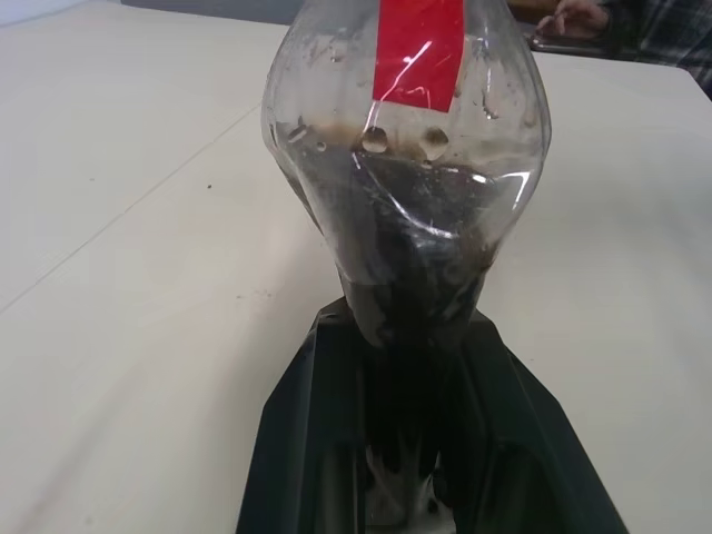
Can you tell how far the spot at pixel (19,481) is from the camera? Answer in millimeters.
140mm.
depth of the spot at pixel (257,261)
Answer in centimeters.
22.3cm.
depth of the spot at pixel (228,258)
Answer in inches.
8.8in.
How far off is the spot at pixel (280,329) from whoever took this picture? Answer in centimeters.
19.2cm.
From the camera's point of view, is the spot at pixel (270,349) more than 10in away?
No.
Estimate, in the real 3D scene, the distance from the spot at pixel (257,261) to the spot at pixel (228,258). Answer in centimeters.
1.5cm.
